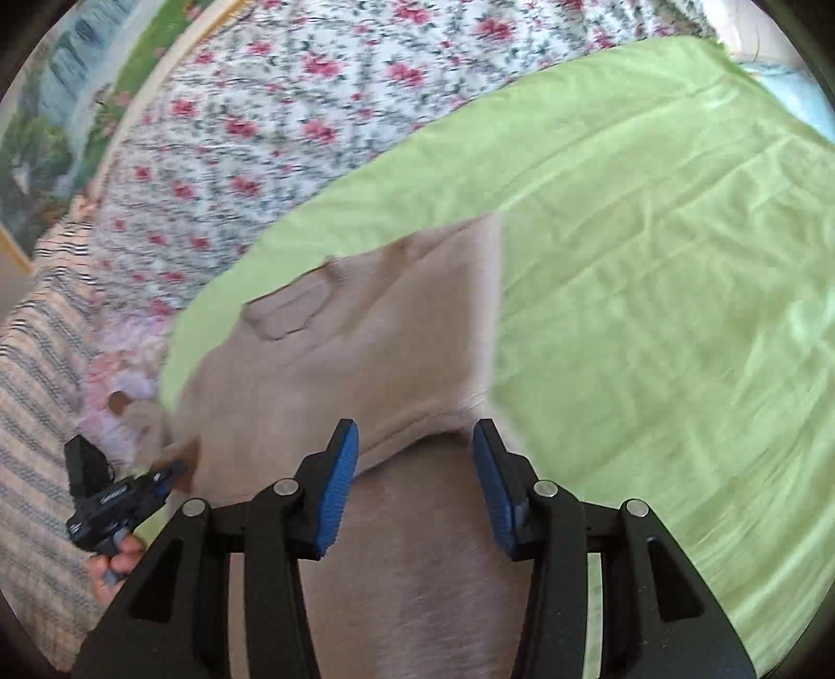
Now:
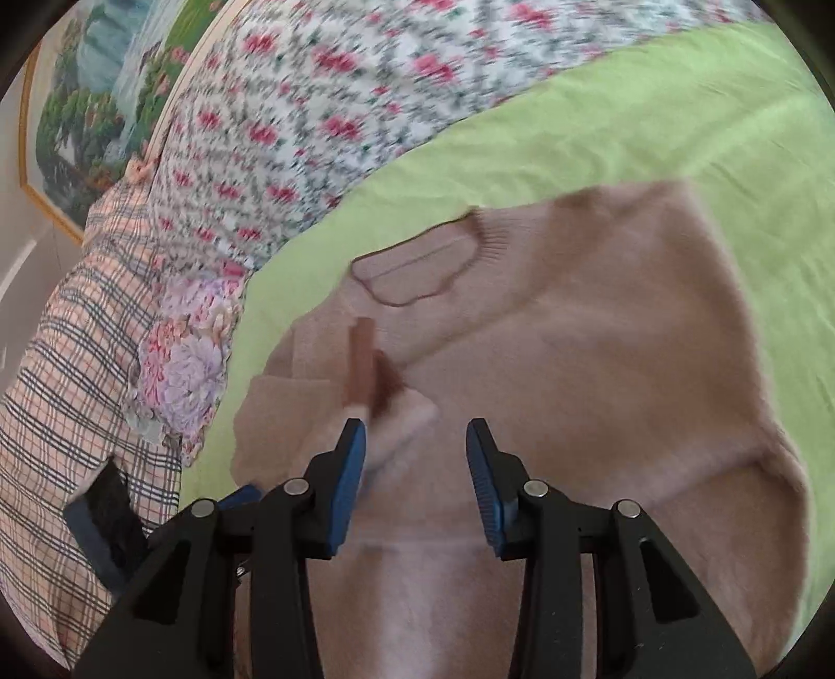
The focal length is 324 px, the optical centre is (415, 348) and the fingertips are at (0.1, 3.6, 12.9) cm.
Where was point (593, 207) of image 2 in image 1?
[408, 250]
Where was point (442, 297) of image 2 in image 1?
[306, 332]
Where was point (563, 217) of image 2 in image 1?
[393, 259]
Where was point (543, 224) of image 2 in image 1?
[378, 267]
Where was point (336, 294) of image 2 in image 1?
[234, 332]
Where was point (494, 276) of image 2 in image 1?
[340, 312]
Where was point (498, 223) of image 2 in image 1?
[346, 268]
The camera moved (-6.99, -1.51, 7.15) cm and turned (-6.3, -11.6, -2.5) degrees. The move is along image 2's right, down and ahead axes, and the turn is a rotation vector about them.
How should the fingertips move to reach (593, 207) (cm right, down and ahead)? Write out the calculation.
Match in image 1: (408, 250)
Lens distortion: too large to triangulate
Estimated depth ≈ 19.5 cm
Right of the camera ≈ 13.0 cm
Down from the camera ≈ -10.3 cm
Offset = (right, down, depth) - fingertips = (13.0, -10.3, 19.5) - (0.1, 3.6, 12.9) = (12.9, -13.9, 6.6) cm
Between the fingers? no
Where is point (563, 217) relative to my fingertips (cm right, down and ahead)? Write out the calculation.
Match in image 1: (393, 259)
Lens distortion: too large to triangulate
Estimated depth ≈ 21.7 cm
Right of the camera ≈ 11.4 cm
Down from the camera ≈ -10.1 cm
Offset = (right, down, depth) - fingertips = (11.4, -10.1, 21.7) - (0.1, 3.6, 12.9) = (11.3, -13.7, 8.8) cm
Between the fingers? no
